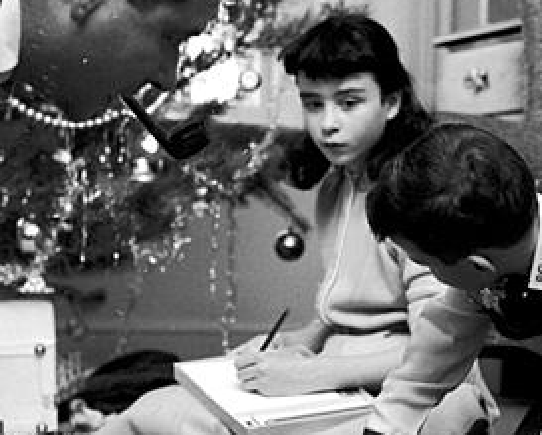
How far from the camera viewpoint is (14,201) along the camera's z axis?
7.79 ft

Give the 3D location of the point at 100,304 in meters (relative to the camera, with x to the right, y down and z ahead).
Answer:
(-0.35, 0.18, 3.02)

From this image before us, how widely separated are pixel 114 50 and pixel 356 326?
3.02 ft

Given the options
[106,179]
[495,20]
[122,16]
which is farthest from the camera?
[495,20]

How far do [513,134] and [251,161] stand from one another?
18.5 inches

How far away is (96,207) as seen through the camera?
2468 mm

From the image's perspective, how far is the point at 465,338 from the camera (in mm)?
1454

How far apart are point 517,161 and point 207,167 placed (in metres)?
1.24

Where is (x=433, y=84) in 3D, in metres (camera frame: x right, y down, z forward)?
(0.40, -0.33, 3.55)

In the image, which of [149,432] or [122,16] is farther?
[149,432]

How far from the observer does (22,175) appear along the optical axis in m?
2.33

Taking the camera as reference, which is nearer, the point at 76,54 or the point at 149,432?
the point at 76,54

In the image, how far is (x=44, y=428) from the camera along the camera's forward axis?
2.07 m

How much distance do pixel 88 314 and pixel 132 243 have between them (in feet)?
1.96

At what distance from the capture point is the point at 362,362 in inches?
68.9

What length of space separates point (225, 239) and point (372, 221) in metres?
2.02

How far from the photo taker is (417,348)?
146 centimetres

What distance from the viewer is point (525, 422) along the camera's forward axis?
1.59 metres

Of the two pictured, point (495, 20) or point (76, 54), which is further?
point (495, 20)

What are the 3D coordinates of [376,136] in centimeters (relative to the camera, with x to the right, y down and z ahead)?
(13, -10, 178)

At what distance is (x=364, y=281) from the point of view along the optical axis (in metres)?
1.84

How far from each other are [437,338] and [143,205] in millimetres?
1138

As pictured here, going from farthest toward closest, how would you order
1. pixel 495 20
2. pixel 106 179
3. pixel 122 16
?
1. pixel 495 20
2. pixel 106 179
3. pixel 122 16
